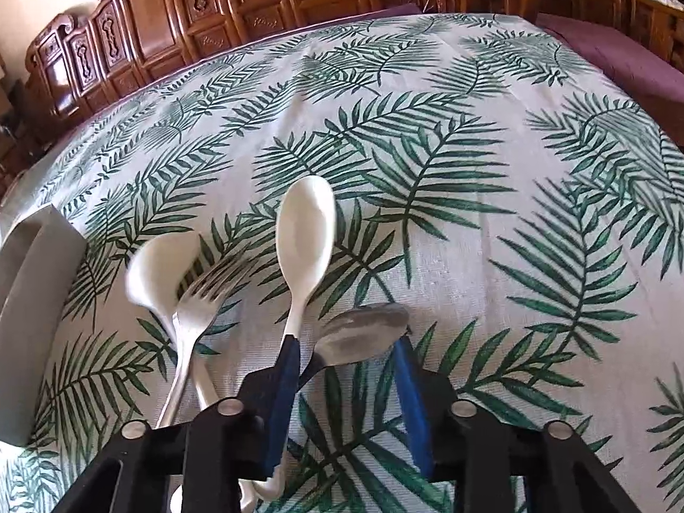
How much is the distance from the leaf-print cloth at pixel <564, 265> to the white ladle at pixel <305, 229>?
Answer:
Just about 0.131 meters.
Based on this photo, what's the distance between the metal fork at pixel <199, 306> and the metal spoon at pixel <358, 335>?
Answer:
Close to 0.081 meters.
The metal spoon at pixel <358, 335>, length end to end?
Answer:
It comes to about 0.044 meters.
